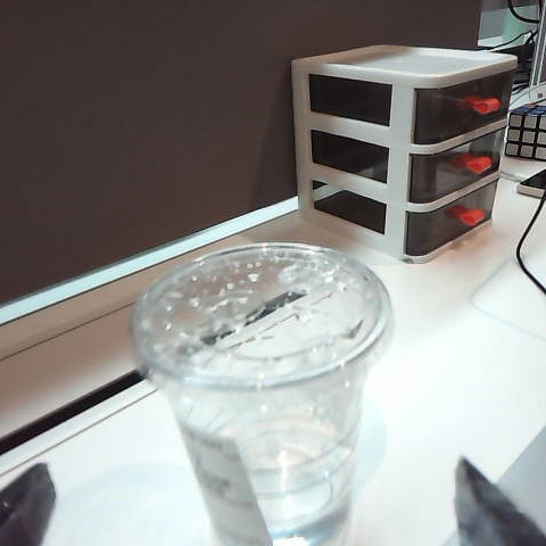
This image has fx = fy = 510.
If this photo were mirrored left to right, would the small three-drawer organizer at (399,125) end up on the right half?
[1] no [2] yes

1

In normalised coordinates running from -1 at the left edge to +1 at the right edge, is the small three-drawer organizer at (399,125)'s horizontal coordinate positive or negative?
[1] negative [2] positive

2

